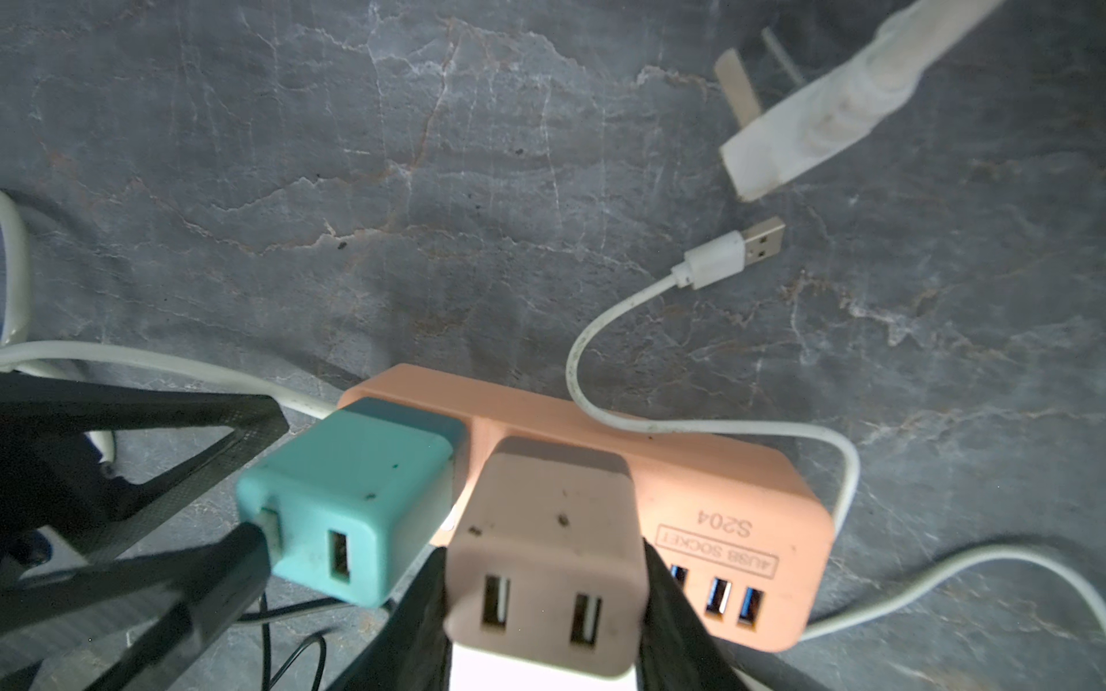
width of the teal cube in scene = 1.8 inches.
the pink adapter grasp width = 1.5 inches.
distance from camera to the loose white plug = 3.5 inches.
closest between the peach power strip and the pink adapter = The pink adapter.
